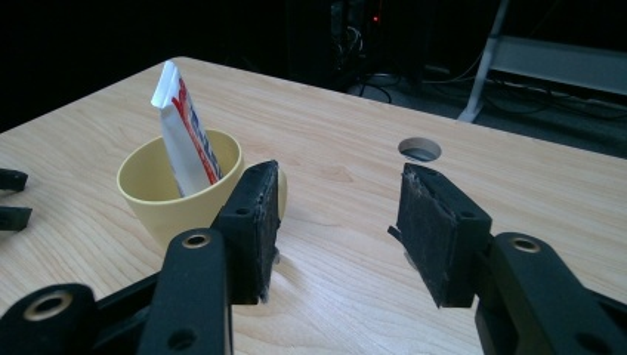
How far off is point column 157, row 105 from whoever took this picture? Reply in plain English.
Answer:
6.7 inches.
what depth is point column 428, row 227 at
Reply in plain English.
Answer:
3.3 inches from the camera.
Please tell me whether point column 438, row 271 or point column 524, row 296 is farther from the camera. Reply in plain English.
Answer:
Looks like point column 438, row 271.
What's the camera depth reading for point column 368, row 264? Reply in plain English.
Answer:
That's 10.6 inches.
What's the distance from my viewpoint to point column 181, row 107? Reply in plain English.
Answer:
The camera is 7.6 inches from point column 181, row 107.
